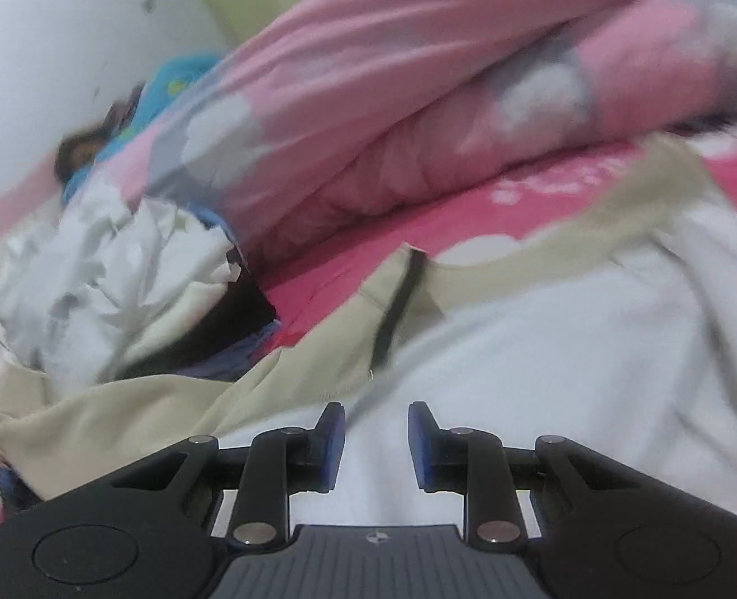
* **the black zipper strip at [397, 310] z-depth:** 33 cm
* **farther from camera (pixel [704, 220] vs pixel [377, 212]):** pixel [377, 212]
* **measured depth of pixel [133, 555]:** 4 cm
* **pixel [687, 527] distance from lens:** 4 cm
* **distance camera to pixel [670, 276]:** 24 cm
